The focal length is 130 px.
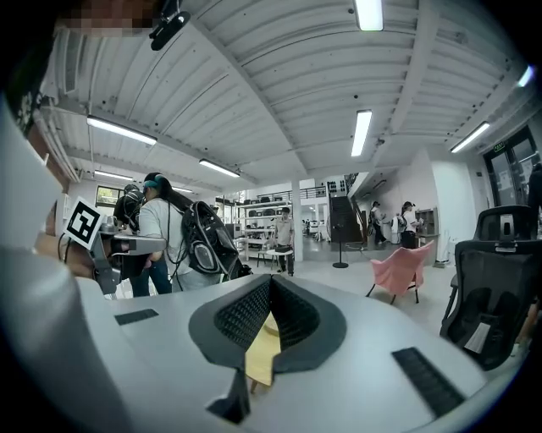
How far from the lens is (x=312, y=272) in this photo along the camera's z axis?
9.106 ft

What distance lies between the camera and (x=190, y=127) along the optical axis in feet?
6.036

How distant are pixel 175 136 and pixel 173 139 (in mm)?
126

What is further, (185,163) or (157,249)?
(185,163)

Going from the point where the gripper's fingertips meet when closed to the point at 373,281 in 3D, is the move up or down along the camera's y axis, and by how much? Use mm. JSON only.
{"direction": "down", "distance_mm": 1242}

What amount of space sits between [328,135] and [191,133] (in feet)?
8.864

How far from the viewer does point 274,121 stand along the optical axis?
1.706 m

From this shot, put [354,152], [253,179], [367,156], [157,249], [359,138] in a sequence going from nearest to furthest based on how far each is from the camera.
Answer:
1. [157,249]
2. [359,138]
3. [354,152]
4. [367,156]
5. [253,179]

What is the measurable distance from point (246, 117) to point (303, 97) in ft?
3.166

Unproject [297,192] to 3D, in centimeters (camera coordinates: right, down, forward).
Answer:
(82.2, -65.7, 404.0)

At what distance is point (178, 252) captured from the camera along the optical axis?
569mm

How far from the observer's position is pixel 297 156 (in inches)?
110.64

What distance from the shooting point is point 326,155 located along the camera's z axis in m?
3.047

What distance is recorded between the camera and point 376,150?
2.513 metres

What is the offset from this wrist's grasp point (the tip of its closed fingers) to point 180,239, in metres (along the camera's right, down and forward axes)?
(-0.477, 0.091, 0.483)

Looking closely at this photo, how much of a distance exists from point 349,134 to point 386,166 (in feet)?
6.659

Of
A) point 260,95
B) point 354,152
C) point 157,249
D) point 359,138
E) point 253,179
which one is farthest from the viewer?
point 253,179

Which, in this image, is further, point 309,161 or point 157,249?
point 309,161

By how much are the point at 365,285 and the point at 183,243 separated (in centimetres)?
272.1

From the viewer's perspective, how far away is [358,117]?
1.240 m

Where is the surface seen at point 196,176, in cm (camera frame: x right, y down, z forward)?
(-269.2, -130.9, 412.3)

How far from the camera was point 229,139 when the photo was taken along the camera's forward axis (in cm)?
238.8

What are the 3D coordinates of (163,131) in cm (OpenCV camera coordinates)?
(-206.1, -154.0, 173.7)

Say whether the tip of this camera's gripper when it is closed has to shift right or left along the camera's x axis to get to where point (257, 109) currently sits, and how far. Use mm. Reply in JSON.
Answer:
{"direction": "left", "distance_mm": 212}

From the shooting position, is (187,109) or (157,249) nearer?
(157,249)

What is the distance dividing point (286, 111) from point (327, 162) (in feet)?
7.466

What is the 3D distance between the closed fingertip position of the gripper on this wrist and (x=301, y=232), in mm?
3911
